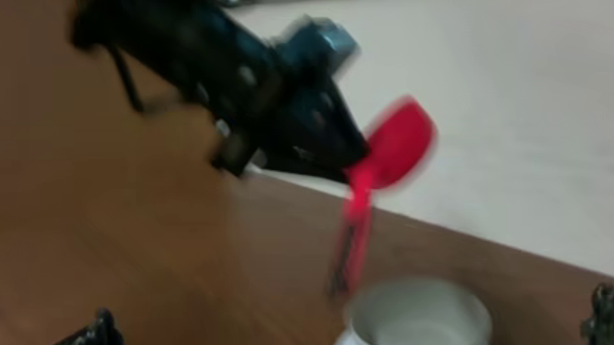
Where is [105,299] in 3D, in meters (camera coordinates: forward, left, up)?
(0.621, 0.260, -0.166)

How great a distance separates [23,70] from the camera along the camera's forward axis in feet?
2.863

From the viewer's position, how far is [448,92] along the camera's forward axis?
0.658 metres

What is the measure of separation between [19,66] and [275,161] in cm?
77.8

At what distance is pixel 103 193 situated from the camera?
100.4 centimetres

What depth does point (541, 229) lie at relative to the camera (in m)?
0.608

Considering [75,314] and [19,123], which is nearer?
[75,314]

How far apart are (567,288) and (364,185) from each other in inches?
15.95

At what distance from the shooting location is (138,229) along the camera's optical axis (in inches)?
32.86

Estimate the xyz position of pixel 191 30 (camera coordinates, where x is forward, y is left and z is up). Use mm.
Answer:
(268, 64, 79)

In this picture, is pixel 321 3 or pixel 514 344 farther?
pixel 321 3

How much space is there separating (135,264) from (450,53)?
551 millimetres

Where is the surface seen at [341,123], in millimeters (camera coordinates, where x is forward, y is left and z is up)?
(300, -23, 31)

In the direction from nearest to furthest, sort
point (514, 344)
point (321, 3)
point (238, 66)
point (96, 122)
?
point (238, 66), point (514, 344), point (321, 3), point (96, 122)

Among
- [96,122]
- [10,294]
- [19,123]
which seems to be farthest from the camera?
[96,122]

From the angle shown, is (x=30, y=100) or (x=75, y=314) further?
(x=30, y=100)

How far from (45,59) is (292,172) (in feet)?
2.575

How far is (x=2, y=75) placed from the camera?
85.4 centimetres

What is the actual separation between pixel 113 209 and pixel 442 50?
27.06 inches

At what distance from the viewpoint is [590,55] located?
510 mm

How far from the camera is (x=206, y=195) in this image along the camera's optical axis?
0.965 m

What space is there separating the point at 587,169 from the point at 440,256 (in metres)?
0.220

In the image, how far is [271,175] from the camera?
1046 millimetres
